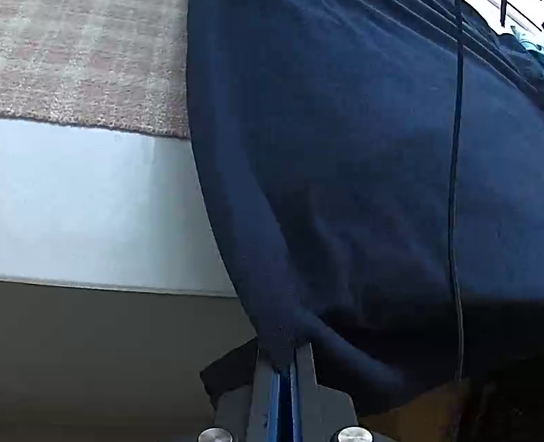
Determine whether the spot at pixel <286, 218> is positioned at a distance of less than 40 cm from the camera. yes
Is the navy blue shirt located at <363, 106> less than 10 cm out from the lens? no
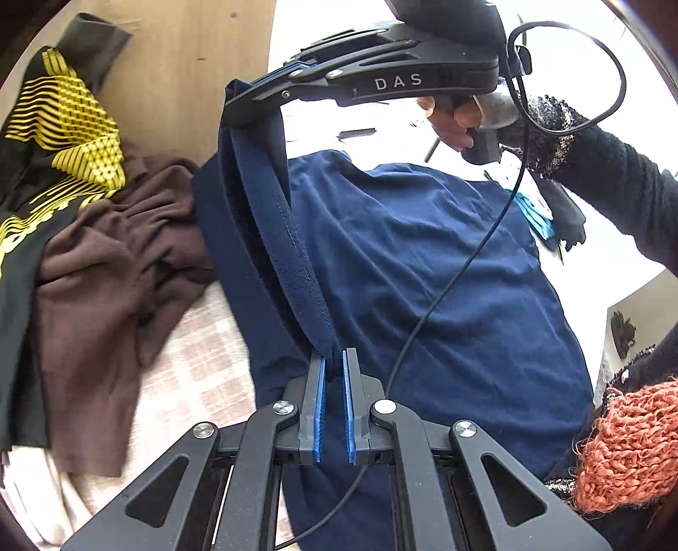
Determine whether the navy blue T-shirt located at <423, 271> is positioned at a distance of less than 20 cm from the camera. no
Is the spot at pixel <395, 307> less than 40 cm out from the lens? yes
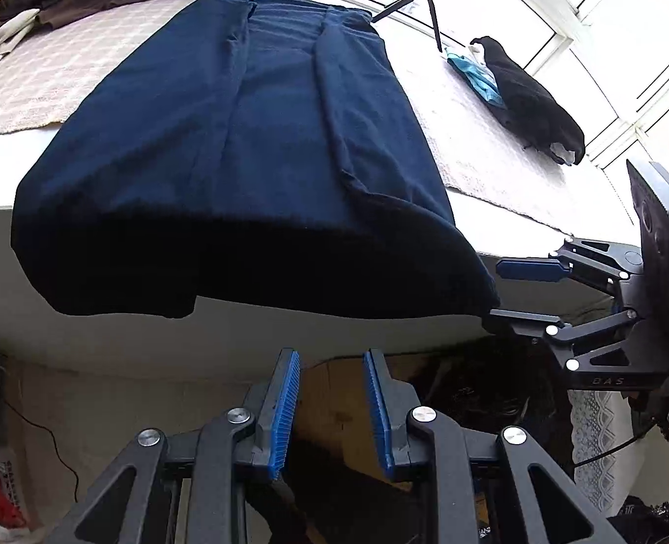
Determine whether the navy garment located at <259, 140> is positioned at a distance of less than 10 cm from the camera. no
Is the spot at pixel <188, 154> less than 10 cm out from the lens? no
